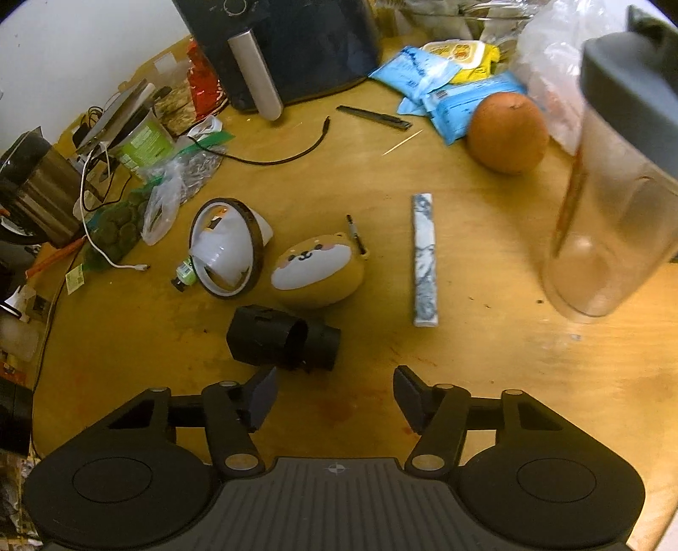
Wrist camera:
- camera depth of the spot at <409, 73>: 0.327 m
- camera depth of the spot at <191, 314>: 0.292 m
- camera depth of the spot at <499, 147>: 0.226 m
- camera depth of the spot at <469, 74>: 0.297 m
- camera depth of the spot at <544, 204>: 0.229 m
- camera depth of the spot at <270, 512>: 0.040 m
